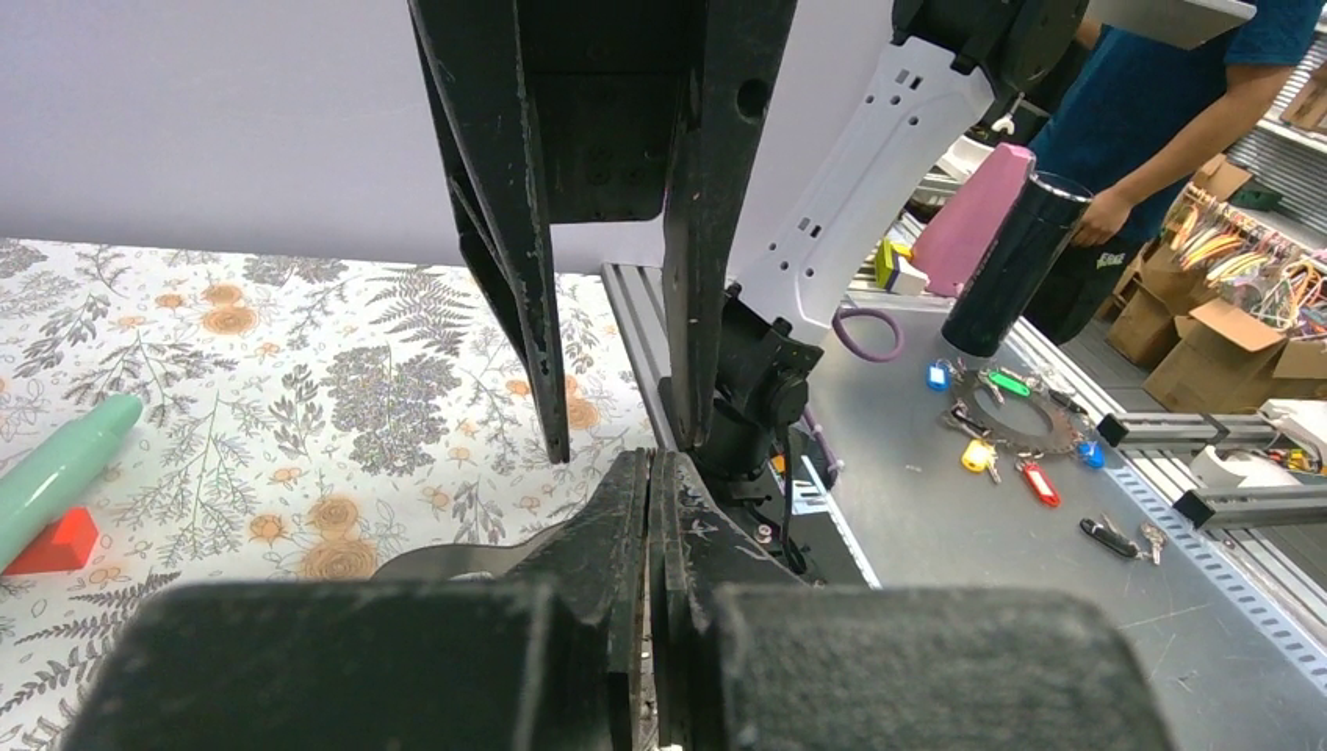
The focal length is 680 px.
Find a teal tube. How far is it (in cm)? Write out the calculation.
Position in the image: (43, 485)
Opposite edges: (36, 447), (79, 495)
Size in pixels = sqrt((79 - 36)^2 + (495 - 447)^2) = 64 px
Actual size ≈ 3.7 cm
Distance from the camera = focal length * actual size / size in pixels = 680 * 3.7 / 64 = 39.3 cm
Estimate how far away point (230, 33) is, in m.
0.55
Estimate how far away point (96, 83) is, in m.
0.55
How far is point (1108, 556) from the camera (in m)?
0.58
